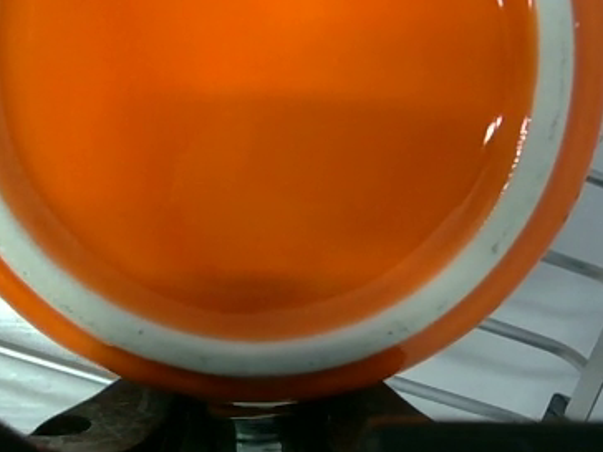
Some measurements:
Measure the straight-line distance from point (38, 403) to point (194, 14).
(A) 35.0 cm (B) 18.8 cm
(B)
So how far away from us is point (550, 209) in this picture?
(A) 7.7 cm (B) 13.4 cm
(A)
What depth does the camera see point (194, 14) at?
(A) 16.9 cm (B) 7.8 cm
(B)
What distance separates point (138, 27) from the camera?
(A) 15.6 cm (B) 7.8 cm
(B)
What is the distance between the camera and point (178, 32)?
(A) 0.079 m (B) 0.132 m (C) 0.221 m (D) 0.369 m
(A)
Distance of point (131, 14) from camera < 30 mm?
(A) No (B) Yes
(A)
